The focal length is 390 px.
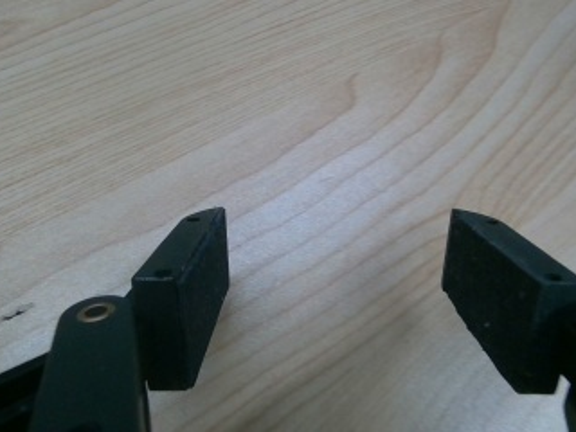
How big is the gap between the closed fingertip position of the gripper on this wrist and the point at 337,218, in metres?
0.015

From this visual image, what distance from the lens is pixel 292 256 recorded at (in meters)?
0.119

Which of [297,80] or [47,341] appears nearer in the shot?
[47,341]

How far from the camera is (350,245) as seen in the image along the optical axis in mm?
122

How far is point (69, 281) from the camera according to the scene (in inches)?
4.35

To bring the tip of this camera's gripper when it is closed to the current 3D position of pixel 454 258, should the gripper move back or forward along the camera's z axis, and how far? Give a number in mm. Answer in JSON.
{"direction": "back", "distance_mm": 21}

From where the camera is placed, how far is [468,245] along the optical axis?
0.086 meters

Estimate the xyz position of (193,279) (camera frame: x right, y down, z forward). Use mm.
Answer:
(-17, 12, 73)

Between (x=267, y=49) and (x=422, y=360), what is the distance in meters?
0.130

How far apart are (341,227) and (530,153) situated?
0.272ft

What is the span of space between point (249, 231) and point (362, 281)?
1.49 inches

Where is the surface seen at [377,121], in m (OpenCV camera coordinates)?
(0.034, -0.036, 0.147)

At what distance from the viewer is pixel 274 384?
0.102m

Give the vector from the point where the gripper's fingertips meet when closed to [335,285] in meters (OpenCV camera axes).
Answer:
(0.001, 0.013, 0.002)

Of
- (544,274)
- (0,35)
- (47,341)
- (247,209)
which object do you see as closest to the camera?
(544,274)

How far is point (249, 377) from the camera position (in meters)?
0.102

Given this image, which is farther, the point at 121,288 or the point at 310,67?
the point at 310,67

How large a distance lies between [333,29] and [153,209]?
0.112 m

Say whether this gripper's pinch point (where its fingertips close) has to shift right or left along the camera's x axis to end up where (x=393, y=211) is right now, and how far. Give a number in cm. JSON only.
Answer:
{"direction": "right", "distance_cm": 2.2}

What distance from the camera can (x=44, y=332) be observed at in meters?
0.104

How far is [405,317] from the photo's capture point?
4.43 inches

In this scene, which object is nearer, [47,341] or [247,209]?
[47,341]

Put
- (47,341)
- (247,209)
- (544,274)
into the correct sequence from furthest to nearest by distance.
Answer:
(247,209)
(47,341)
(544,274)

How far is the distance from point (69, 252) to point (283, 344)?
0.220 feet

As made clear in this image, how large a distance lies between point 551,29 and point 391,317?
0.172 metres

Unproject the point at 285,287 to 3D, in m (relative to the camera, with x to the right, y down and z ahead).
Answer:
(-0.001, 0.021, 0.114)

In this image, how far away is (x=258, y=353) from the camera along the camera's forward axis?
10.5 centimetres
